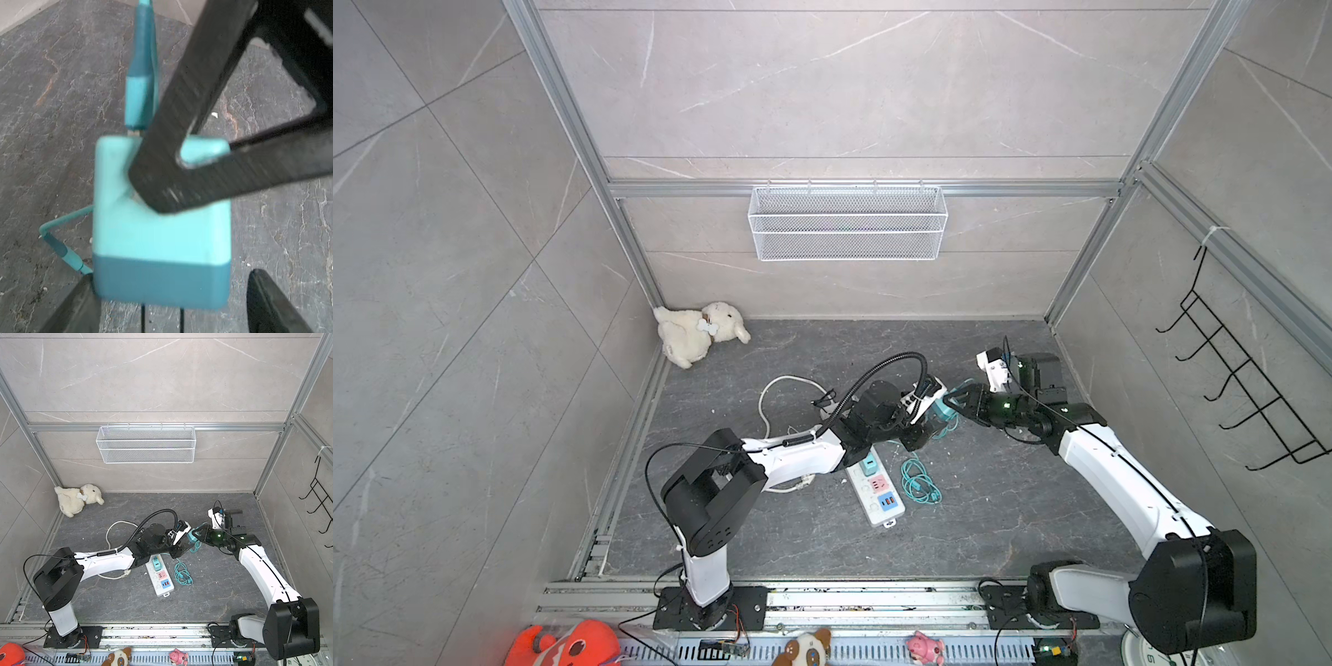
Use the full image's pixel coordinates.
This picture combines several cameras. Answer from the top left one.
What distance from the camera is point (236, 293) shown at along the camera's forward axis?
0.835 feet

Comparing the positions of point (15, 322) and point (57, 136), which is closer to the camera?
point (15, 322)

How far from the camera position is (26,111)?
0.36 meters

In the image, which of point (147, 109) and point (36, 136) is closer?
point (147, 109)

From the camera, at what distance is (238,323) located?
0.796 feet

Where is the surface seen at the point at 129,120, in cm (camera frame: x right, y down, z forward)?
(-1.1, -1.4, 8.4)

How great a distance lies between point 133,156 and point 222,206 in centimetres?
2.9

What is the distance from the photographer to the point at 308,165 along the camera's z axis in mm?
60

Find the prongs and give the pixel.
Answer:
[181,323]

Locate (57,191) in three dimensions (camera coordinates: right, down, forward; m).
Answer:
(-0.115, 0.022, 0.303)

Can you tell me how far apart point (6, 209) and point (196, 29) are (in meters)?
0.29

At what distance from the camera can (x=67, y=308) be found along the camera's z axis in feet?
0.28

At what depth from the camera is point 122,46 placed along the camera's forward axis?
1.469ft

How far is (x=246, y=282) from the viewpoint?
25.9cm

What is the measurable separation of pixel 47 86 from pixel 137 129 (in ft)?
1.18

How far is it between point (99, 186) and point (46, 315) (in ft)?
0.68

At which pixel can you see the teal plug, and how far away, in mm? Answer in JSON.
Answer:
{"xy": [161, 224], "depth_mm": 81}

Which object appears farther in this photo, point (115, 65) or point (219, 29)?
point (115, 65)

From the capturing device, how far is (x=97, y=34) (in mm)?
466
